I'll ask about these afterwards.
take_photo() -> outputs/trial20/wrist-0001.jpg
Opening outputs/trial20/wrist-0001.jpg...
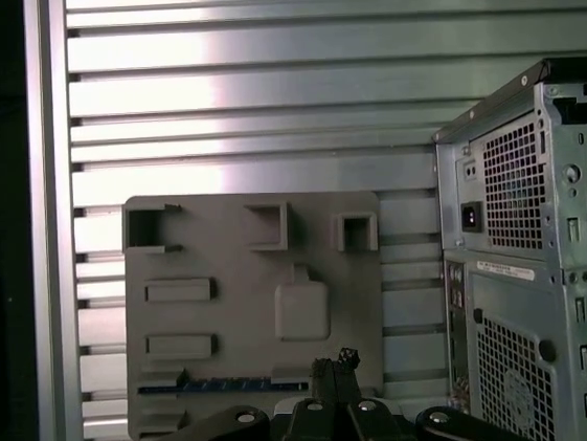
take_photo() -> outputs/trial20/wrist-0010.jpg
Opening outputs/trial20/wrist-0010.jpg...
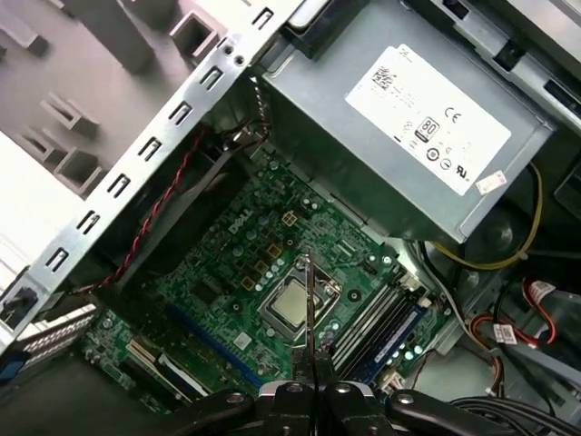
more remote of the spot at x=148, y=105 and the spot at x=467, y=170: the spot at x=148, y=105
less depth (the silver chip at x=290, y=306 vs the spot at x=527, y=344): the spot at x=527, y=344
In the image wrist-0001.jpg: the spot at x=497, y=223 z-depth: 0.28 m
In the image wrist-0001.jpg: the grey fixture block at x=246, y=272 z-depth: 0.36 m
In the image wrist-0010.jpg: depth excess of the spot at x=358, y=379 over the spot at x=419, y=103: 0.12 m
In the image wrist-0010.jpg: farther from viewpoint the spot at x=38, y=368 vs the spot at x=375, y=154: the spot at x=38, y=368
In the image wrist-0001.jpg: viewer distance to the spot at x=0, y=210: 1.19 m
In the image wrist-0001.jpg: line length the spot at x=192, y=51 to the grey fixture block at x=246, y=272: 0.20 m
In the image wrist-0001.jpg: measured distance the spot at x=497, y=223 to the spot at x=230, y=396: 0.25 m
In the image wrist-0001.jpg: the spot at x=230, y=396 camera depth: 0.35 m
